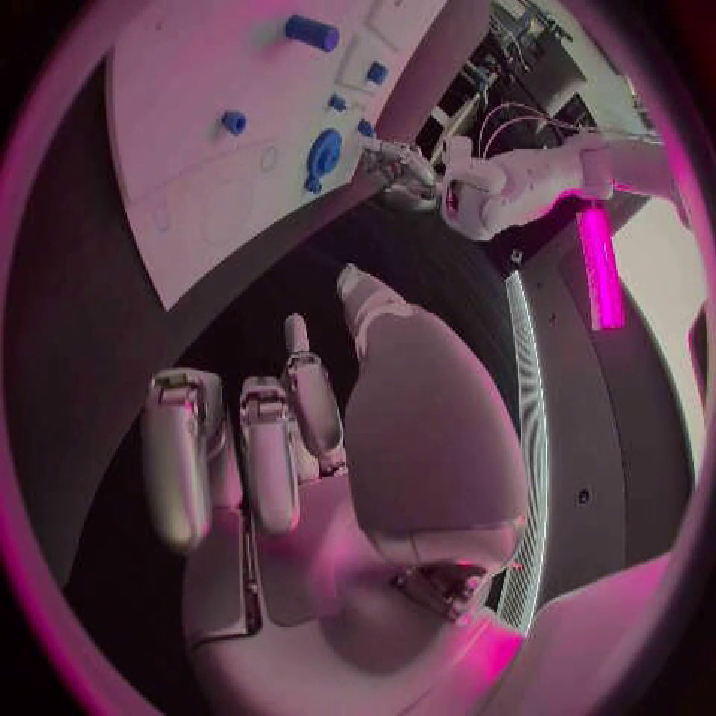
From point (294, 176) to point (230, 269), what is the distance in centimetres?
13.2

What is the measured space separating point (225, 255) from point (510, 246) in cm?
308.7

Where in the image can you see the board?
(179, 166)

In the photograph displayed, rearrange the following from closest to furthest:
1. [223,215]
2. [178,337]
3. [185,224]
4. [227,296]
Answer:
[185,224] < [223,215] < [178,337] < [227,296]

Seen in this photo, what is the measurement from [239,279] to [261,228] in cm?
7.7

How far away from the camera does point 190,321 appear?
8.51 inches

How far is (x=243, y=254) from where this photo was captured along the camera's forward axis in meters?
0.245

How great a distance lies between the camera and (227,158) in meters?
0.121

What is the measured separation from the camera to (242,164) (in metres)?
0.139

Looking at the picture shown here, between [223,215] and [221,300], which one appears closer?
[223,215]

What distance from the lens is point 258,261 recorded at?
29.5 cm

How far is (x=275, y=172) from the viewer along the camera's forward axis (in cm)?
18.4

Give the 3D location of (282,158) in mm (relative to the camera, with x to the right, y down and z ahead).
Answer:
(-78, -180, 178)

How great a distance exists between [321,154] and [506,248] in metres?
2.944

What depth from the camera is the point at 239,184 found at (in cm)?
15.2

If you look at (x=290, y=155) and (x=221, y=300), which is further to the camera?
(x=221, y=300)

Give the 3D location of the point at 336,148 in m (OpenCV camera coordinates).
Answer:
(-0.022, -0.232, 0.221)

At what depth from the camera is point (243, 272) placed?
273 millimetres
